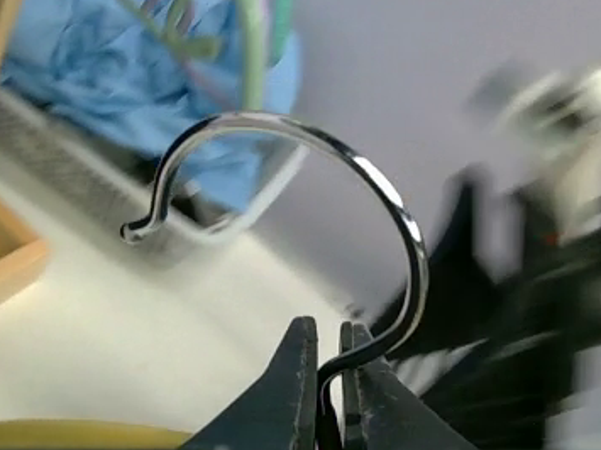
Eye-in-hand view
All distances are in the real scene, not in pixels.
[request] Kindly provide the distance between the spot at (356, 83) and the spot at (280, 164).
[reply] around 126 millimetres
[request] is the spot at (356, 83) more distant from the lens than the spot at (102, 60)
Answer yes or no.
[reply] yes
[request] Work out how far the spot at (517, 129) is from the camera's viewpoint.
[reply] around 275 millimetres
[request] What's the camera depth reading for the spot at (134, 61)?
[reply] around 675 millimetres
